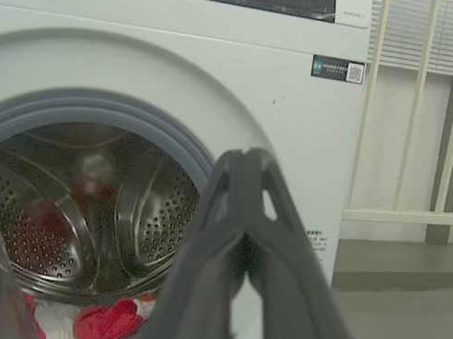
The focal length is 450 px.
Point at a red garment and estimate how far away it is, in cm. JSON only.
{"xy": [103, 325], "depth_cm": 55.7}
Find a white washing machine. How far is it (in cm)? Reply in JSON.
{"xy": [107, 8], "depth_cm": 43.6}
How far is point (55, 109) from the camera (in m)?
0.452
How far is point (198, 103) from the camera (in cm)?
48.7
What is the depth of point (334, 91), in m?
0.511
